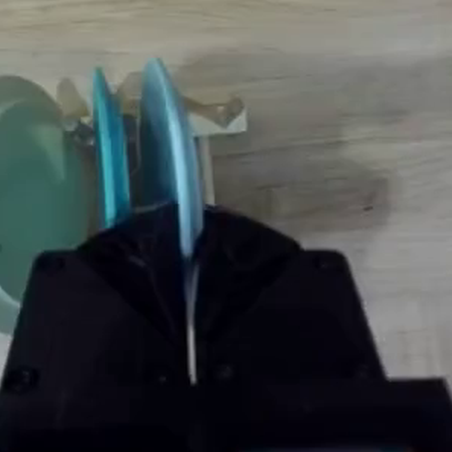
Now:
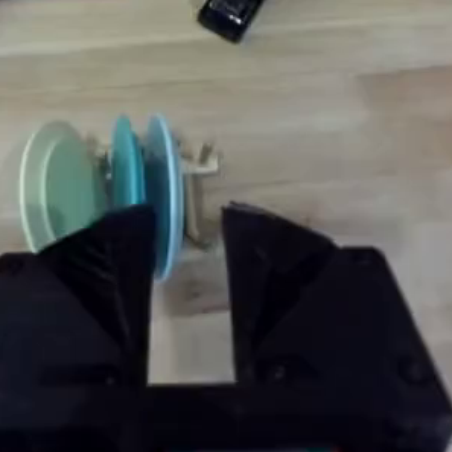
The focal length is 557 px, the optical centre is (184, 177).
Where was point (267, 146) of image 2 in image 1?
[319, 91]
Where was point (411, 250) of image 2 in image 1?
out of view
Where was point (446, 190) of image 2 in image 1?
out of view
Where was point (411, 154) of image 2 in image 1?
out of view
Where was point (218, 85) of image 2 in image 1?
out of view
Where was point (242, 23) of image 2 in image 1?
out of view
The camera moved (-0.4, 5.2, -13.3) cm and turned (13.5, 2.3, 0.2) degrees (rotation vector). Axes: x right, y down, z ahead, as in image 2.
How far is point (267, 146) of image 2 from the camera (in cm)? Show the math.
Match in image 1: (319, 91)
Lens distortion: small
Corrected for the turn = (319, 91) rotated by (-13.5, -2.3, -0.2) degrees = (294, 223)
Shift in y = 223 - 146 = 77 px
Pixels from centre = 223 - 177 = 46 px
Depth = (focal length × move down - pixels from centre × move ahead) / shift = (557 × 5.2 - 46 × (-13.3)) / 77 = (2896.4 - (-611.8)) / 77 = 3508.2 / 77 = 45.6 cm
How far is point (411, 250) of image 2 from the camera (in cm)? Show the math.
Match in image 1: out of view, so can't triangulate
Estimated depth ≈ 44.6 cm
